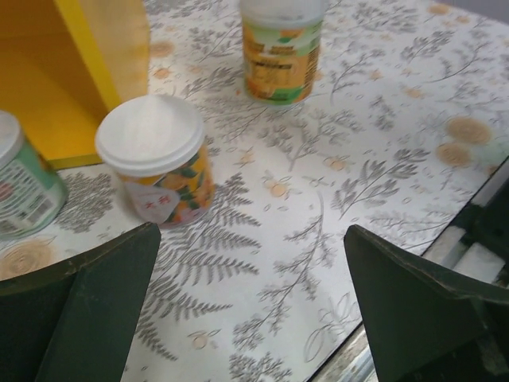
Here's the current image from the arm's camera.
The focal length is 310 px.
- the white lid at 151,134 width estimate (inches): 2.5
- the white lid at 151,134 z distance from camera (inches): 7.3
